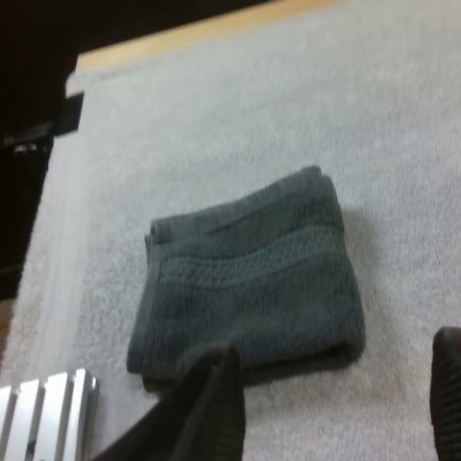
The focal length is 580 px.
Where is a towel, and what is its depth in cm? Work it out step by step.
Location: (250, 273)
Edge pixels: (140, 303), (349, 262)
Size in pixels = √((349 − 140)² + (303 − 262)²) = 213 px
Real size ≈ 12.0 cm
Distance = focal length × real size ÷ size in pixels = 580 × 12.0 ÷ 213 = 32.7 cm
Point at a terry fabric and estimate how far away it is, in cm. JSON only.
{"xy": [447, 112], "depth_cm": 40.5}
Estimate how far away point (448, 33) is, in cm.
45.5
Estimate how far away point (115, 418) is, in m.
0.33
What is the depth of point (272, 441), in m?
0.30
